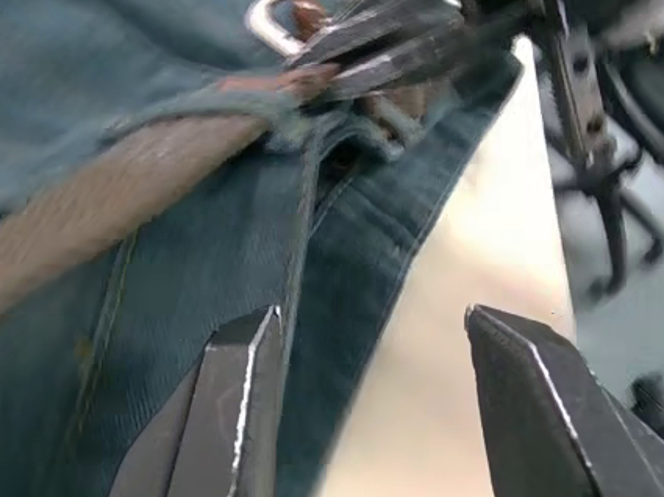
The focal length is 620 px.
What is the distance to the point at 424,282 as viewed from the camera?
10.30 inches

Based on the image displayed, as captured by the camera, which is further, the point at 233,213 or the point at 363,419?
the point at 363,419

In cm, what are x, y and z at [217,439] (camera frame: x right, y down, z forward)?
(-1.2, 2.0, 6.4)

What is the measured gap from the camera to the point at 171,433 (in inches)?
2.58

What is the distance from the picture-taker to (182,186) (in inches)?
5.14

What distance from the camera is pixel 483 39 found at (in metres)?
0.179

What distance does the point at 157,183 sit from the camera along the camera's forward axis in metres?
0.127

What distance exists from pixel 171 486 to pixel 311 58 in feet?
0.456

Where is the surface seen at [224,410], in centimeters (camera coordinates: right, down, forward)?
(-1.2, 1.8, 6.7)

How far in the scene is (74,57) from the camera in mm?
217

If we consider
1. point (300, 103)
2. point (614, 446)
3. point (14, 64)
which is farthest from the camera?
point (14, 64)

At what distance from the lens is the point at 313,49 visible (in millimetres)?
174

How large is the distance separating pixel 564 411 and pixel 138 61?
8.41 inches

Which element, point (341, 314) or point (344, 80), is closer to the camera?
point (344, 80)

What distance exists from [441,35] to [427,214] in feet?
0.290

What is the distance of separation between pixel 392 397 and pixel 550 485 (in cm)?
15.7

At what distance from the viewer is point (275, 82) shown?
0.163 m
